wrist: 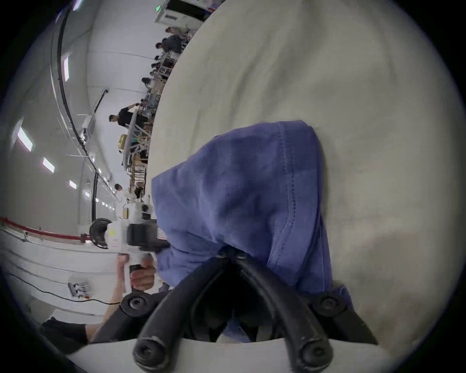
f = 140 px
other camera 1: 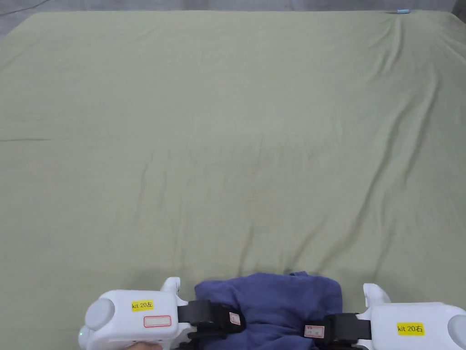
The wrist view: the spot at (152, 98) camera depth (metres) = 4.62
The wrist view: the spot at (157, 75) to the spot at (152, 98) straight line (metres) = 1.32
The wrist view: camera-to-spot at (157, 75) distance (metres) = 3.55
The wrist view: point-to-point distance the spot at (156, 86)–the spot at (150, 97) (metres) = 1.20
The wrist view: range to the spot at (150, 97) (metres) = 4.49
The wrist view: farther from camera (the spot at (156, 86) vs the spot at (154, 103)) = spot at (154, 103)
